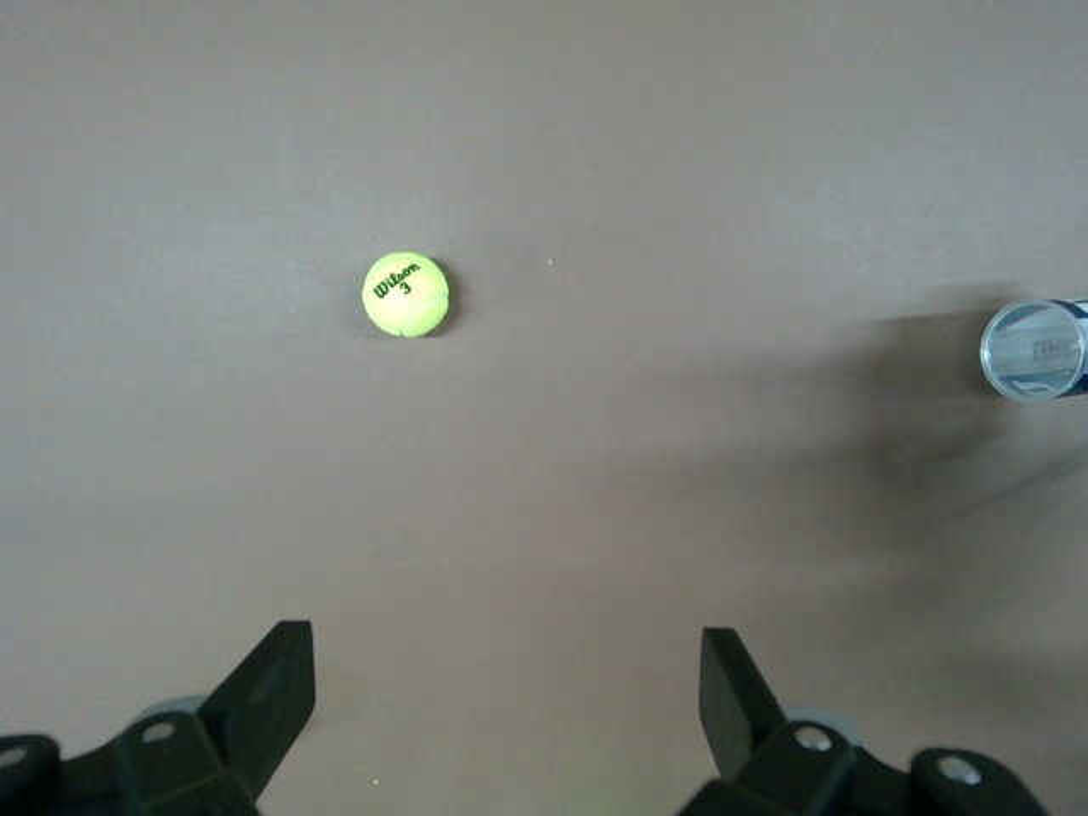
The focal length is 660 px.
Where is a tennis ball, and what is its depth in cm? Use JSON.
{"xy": [405, 289], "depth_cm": 51.6}
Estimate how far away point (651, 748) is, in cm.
64.4
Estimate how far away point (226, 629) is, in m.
0.619
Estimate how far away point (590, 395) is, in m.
0.588
